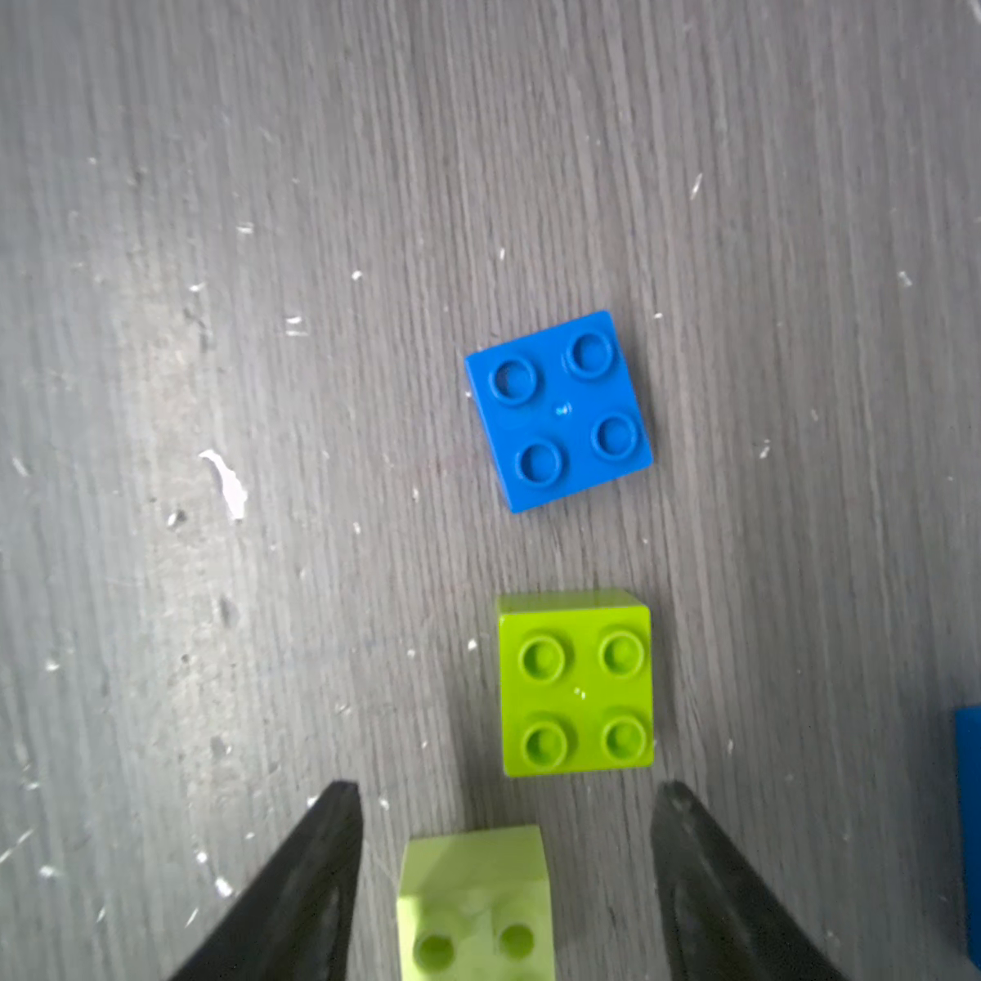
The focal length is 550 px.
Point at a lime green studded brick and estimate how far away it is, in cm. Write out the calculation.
Position in the image: (575, 682)
Edge pixels: (499, 686), (652, 680)
Size in the image = sqrt((652 - 499)^2 + (686 - 680)^2) = 153 px
Real size: about 3.1 cm
Depth = focal length * real size / size in the image = 550 * 3.1 / 153 = 11.1 cm
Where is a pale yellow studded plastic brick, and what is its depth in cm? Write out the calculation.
Position in the image: (474, 902)
Edge pixels: (397, 913), (550, 902)
Size in the image = sqrt((550 - 397)^2 + (913 - 902)^2) = 153 px
Real size: about 3.1 cm
Depth = focal length * real size / size in the image = 550 * 3.1 / 153 = 11.1 cm
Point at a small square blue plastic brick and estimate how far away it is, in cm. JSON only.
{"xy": [557, 414], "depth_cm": 11.1}
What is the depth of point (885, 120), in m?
0.134
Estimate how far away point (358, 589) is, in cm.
12.8
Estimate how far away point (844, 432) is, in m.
0.135
